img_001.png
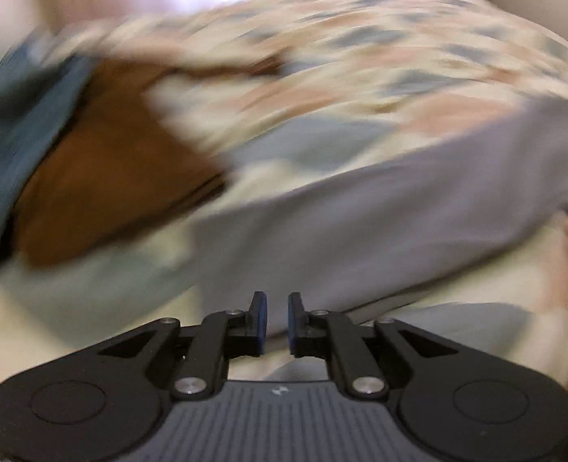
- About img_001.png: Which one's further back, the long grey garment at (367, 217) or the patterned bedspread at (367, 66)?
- The patterned bedspread.
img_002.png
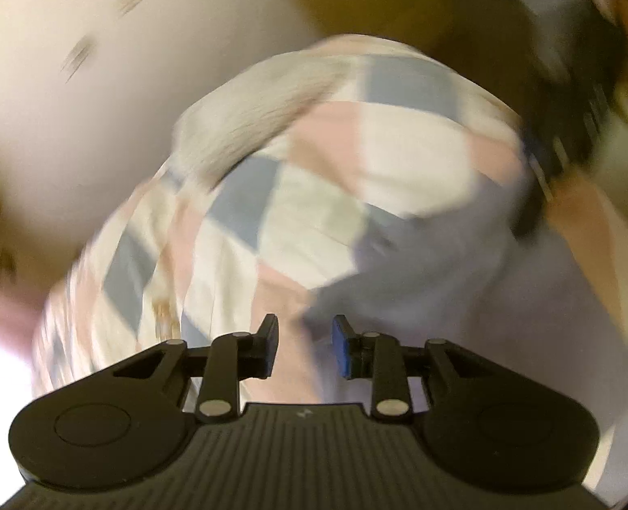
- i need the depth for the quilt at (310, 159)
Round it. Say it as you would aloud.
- Thirty-nine centimetres.
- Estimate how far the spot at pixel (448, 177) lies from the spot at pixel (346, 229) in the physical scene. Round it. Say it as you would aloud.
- Twelve centimetres.
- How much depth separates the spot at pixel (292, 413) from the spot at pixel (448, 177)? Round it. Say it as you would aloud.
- Twenty centimetres.
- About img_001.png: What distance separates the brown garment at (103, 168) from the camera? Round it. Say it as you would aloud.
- Twenty-five centimetres.
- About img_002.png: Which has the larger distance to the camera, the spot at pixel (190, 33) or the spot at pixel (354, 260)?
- The spot at pixel (190, 33).
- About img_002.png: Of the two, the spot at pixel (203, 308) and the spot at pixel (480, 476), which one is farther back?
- The spot at pixel (203, 308).
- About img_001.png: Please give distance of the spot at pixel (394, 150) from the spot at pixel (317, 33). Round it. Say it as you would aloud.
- Fifty-one centimetres.
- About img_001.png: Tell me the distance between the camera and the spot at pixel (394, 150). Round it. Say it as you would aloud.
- Thirty-two centimetres.
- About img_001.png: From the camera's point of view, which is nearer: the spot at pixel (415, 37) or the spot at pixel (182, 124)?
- The spot at pixel (182, 124).
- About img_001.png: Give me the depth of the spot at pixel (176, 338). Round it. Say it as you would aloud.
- Eight centimetres.
